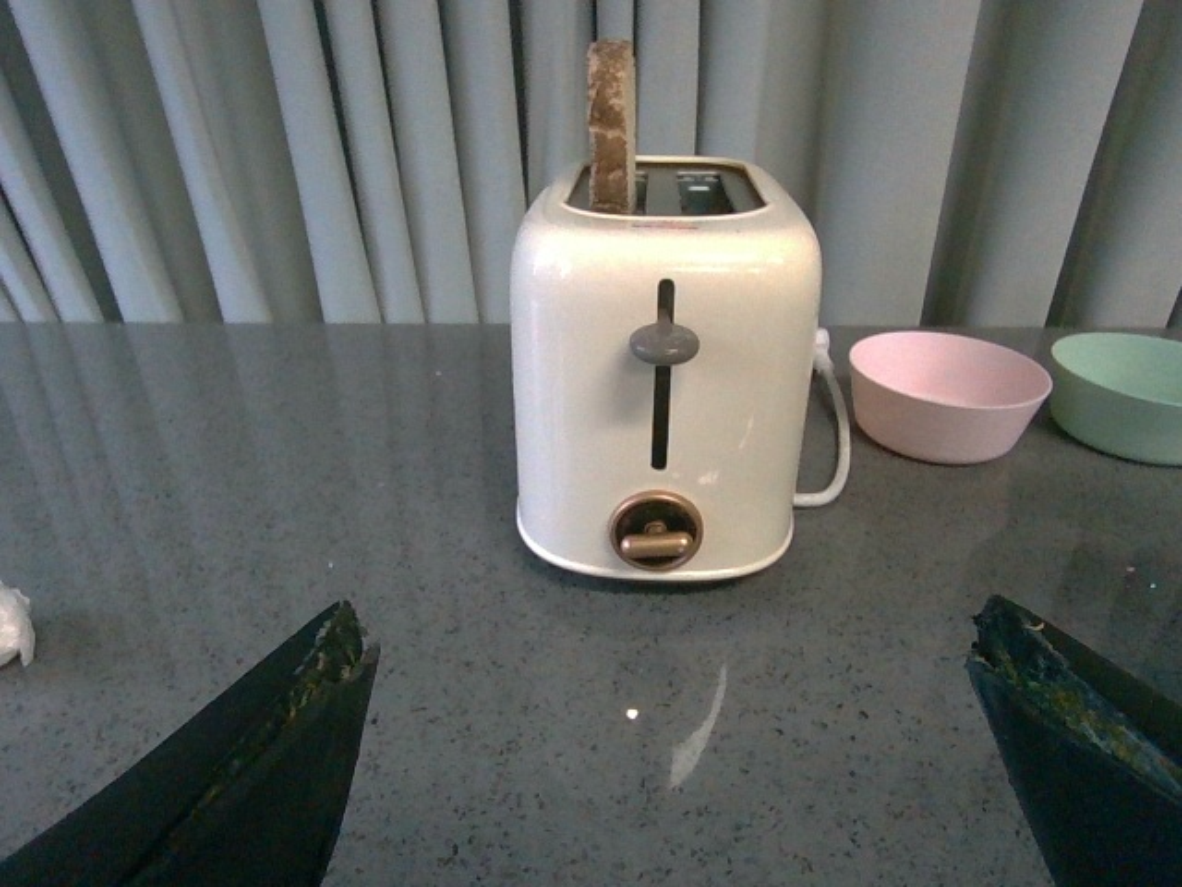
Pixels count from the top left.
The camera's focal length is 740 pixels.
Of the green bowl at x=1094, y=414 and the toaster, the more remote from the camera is the green bowl.
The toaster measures 5 inches across.
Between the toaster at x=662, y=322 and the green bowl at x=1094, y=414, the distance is 13 inches.
